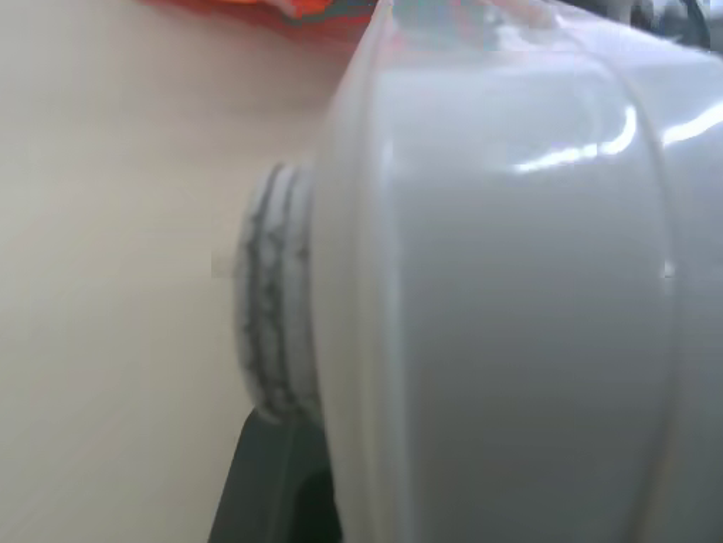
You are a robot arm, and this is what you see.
**Please verify whether the lens is less than 0.9 inches from the point at (352, 185). Return JSON.**
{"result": false}

**Please verify whether the lens is less than 1 inch from the point at (305, 244). Return JSON.**
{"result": false}

**Please verify whether the lens is less than 5.8 inches from the point at (593, 27). Return JSON.**
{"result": true}

**Please verify whether the lens is less than 5 inches from the point at (477, 47). Return JSON.**
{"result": true}

**Please verify whether the lens is less than 1.4 inches from the point at (576, 471). Return JSON.**
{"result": false}

**Please verify whether the lens is less than 0.8 inches from the point at (437, 282). Return JSON.**
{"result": false}

